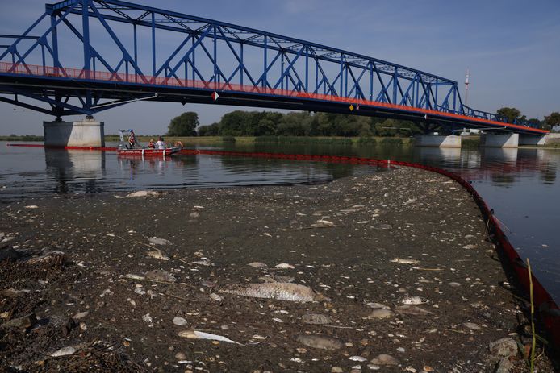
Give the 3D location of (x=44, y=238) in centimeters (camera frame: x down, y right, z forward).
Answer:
(109, -498, 862)

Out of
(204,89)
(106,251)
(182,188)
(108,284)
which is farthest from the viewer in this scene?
(204,89)

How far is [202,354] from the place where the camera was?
4.24 metres

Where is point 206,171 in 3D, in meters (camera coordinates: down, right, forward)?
(-1.13, -5.46, 30.09)

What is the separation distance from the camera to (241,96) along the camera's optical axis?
233ft

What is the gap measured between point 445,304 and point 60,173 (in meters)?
26.5

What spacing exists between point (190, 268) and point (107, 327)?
91.3 inches

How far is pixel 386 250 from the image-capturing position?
8.41m

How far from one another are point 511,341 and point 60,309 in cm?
535

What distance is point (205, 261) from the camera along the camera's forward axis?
742 cm

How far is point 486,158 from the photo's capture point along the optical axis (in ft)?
196

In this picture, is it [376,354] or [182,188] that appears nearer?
[376,354]

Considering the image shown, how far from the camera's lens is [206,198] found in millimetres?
14836

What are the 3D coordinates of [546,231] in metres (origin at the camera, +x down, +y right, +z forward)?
(1.24, 7.34, 11.20)

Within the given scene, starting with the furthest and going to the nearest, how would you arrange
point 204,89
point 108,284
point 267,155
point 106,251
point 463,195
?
point 204,89, point 267,155, point 463,195, point 106,251, point 108,284

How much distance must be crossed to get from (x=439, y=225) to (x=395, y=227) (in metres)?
1.24

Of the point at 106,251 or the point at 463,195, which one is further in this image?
the point at 463,195

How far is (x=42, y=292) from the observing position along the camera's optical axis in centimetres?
558

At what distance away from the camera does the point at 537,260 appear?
842cm

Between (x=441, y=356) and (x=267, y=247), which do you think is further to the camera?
(x=267, y=247)

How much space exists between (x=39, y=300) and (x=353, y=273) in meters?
4.68

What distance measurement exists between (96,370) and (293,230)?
6.41m

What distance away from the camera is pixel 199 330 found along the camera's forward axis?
15.6ft
